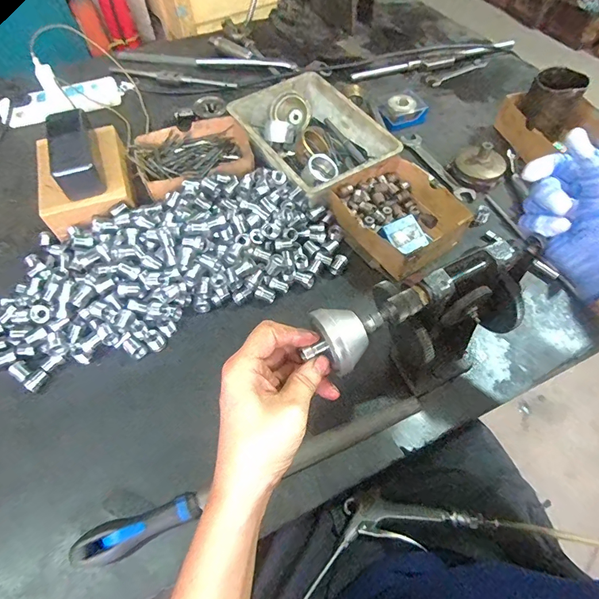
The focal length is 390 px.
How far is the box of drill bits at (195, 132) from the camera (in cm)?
62.5
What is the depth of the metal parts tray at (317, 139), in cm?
63.1
